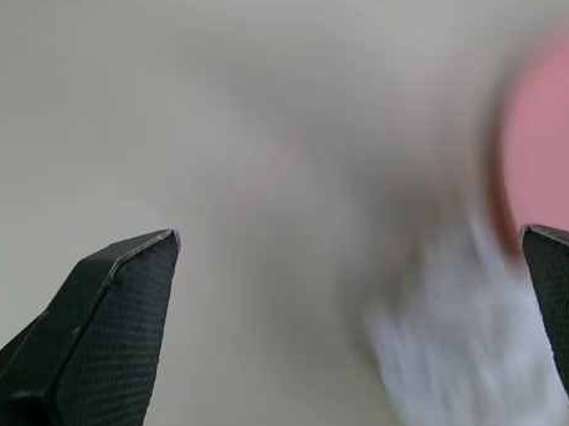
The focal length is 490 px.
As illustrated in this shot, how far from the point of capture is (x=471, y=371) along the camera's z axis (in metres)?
0.159

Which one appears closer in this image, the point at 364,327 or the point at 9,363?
the point at 9,363

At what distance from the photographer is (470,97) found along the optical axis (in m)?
0.235

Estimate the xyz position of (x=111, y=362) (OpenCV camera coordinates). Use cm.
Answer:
(-2.4, 2.1, 7.0)

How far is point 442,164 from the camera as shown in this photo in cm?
21.9

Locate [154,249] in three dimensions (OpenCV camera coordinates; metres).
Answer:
(-0.023, 0.006, 0.089)

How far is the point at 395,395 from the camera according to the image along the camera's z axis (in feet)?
0.552

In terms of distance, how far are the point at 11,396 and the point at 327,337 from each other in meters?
0.134

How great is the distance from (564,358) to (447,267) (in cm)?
9.5

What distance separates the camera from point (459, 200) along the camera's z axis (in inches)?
8.39

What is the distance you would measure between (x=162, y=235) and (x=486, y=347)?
0.117 m

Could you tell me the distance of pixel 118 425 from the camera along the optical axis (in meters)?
0.072

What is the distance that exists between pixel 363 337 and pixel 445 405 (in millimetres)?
37

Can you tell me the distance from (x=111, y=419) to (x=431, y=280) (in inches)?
5.20

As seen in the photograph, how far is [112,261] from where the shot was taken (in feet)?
0.245

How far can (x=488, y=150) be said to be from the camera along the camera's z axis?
0.225 meters

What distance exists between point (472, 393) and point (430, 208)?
0.262ft

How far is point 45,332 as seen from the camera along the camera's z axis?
6.3 centimetres

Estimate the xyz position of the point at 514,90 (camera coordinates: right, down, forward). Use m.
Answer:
(0.104, -0.056, 0.218)
